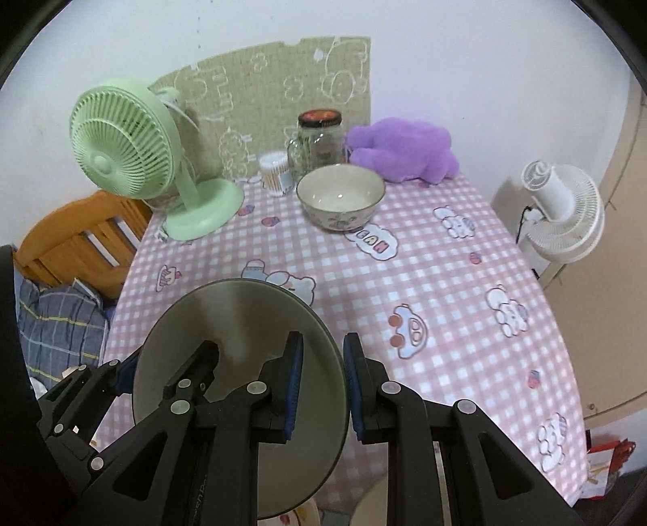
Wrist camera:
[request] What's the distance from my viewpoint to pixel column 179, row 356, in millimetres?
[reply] Approximately 127 mm.
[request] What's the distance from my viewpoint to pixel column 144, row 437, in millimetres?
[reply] Approximately 47 mm.
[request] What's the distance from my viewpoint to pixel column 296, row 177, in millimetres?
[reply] Approximately 426 mm.
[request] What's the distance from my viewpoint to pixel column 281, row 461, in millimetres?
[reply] Approximately 99 mm.
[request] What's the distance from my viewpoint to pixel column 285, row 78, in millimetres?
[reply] Approximately 340 mm.
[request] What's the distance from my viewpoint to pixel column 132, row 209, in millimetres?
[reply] Approximately 460 mm.
